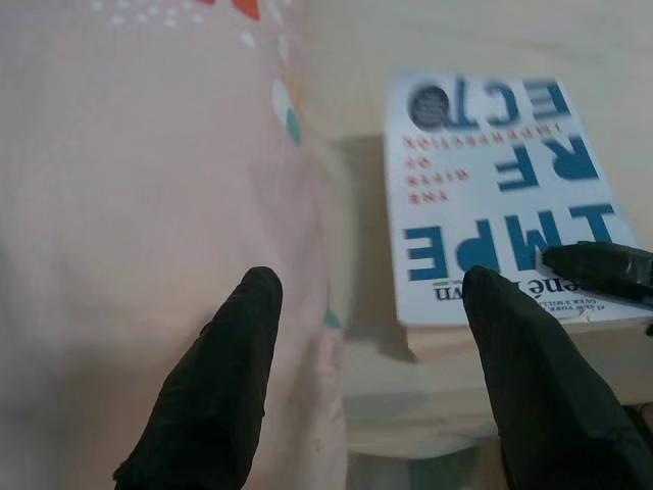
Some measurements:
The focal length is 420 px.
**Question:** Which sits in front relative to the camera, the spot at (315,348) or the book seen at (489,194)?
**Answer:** the spot at (315,348)

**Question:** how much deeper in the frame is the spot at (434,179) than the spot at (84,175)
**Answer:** approximately 119 mm

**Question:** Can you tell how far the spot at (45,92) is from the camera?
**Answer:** approximately 181 mm

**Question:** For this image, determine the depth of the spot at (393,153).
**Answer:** approximately 301 mm

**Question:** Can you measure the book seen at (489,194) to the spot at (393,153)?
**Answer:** approximately 73 mm

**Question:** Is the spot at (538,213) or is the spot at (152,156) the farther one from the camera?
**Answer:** the spot at (538,213)

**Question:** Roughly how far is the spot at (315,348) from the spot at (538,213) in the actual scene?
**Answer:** approximately 168 mm

